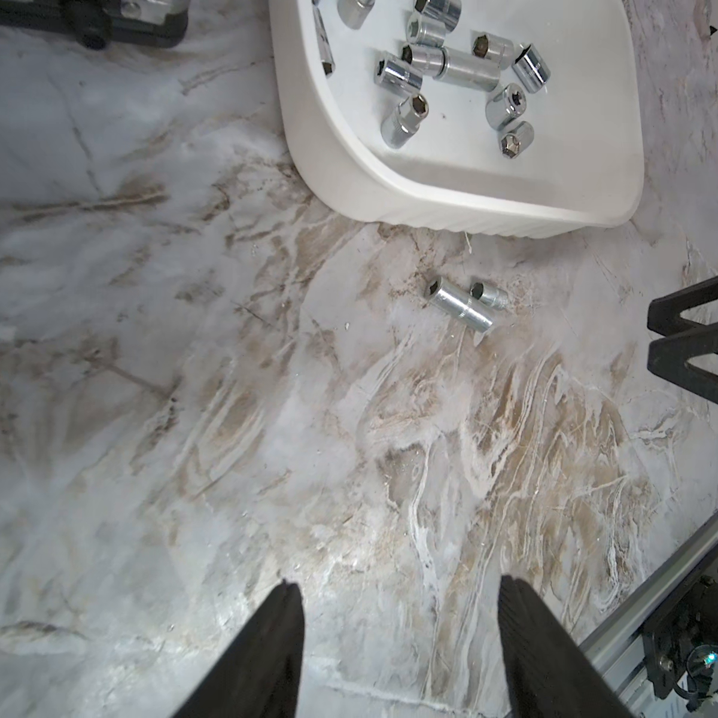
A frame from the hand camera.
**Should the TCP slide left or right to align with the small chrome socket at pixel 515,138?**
right

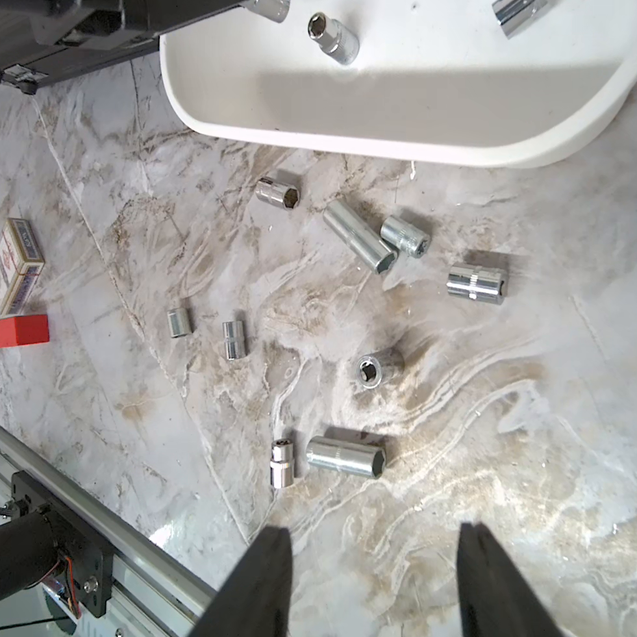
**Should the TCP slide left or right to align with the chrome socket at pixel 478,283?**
right

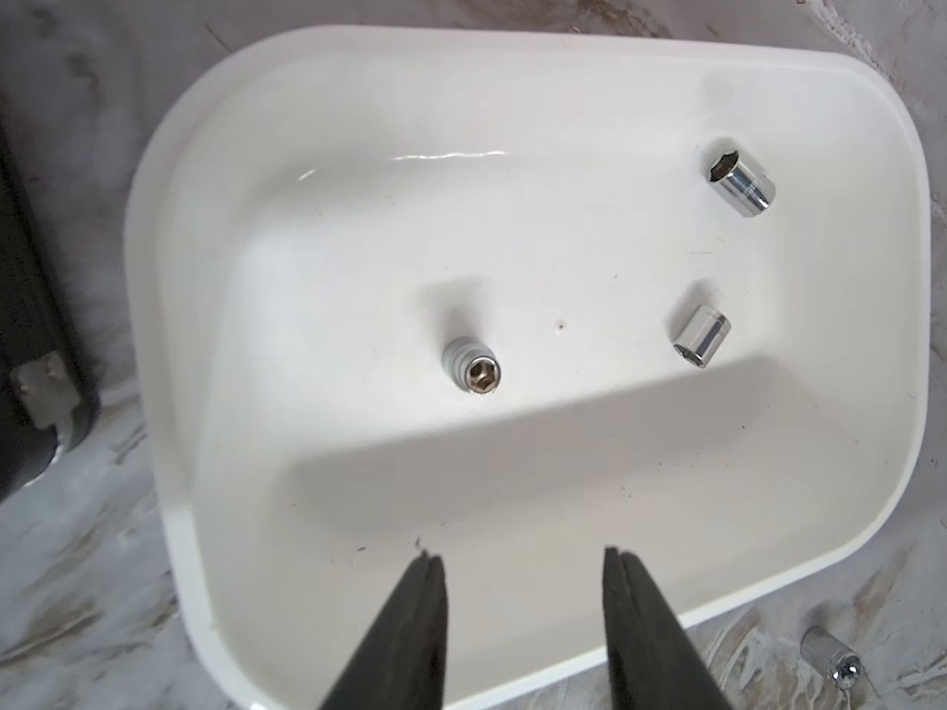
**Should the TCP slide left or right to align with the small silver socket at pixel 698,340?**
right

